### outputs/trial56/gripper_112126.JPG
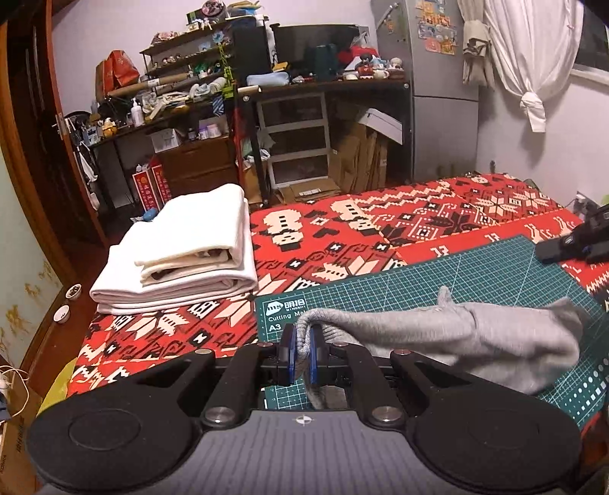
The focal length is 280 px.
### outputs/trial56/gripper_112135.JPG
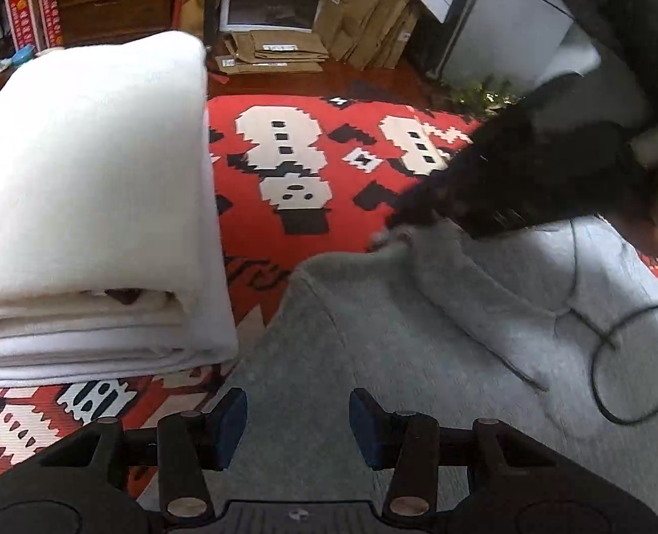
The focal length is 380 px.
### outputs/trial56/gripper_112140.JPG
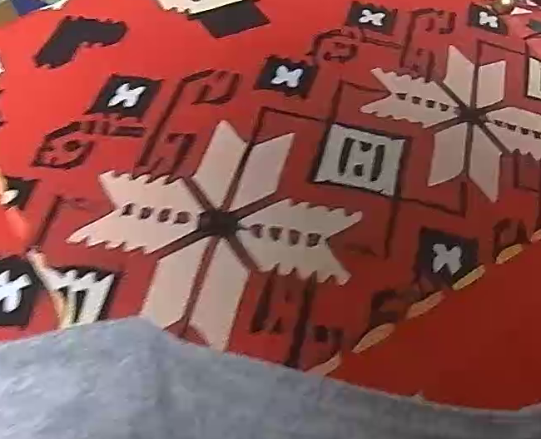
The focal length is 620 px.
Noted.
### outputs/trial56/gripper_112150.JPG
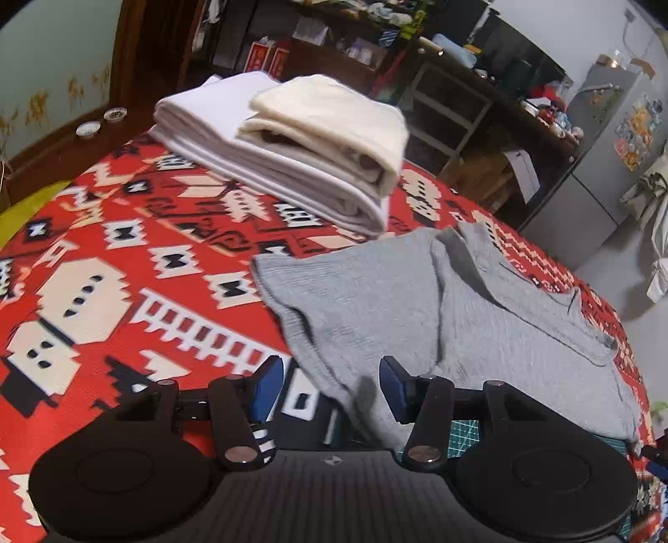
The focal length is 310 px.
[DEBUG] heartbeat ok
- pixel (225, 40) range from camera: 169.8 centimetres
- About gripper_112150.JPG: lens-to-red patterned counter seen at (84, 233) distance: 16.3 centimetres
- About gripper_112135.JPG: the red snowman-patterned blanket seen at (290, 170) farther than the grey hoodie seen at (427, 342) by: 5.8 centimetres
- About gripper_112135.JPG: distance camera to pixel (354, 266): 22.1 centimetres
